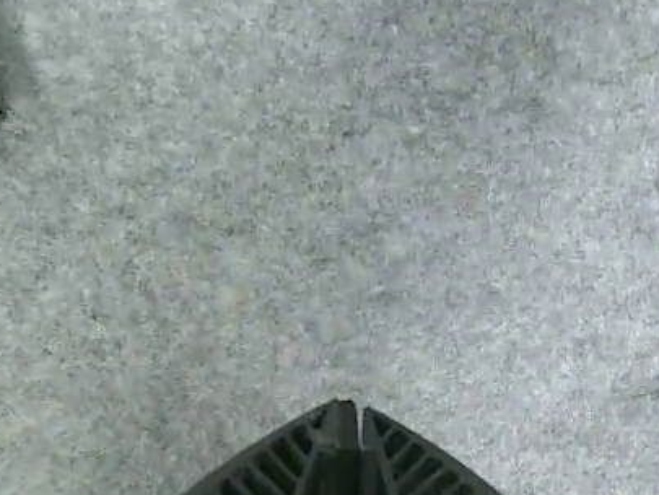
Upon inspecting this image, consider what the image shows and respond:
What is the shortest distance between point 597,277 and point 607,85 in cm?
7.6

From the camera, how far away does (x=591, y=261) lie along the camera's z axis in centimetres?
28.7

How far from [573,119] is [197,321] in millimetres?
163

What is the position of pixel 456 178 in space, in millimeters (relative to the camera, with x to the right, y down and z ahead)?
(49, -27, 281)

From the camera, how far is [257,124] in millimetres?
274

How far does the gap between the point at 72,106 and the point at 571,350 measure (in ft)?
0.679

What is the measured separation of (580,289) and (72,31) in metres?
0.208

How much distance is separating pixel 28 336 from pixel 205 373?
2.41 inches

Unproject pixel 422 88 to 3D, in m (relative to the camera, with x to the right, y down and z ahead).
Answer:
(0.035, -0.059, 0.279)

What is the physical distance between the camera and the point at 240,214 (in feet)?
0.899

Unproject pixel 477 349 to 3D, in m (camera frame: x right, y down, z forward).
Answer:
(0.058, 0.040, 0.285)

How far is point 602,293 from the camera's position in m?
0.288

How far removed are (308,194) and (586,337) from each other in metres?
0.126

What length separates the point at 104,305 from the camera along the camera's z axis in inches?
10.65

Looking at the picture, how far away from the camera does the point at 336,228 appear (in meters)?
0.278

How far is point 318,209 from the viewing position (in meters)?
0.277

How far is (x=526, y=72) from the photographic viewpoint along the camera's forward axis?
0.925 feet

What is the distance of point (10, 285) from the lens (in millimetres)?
268
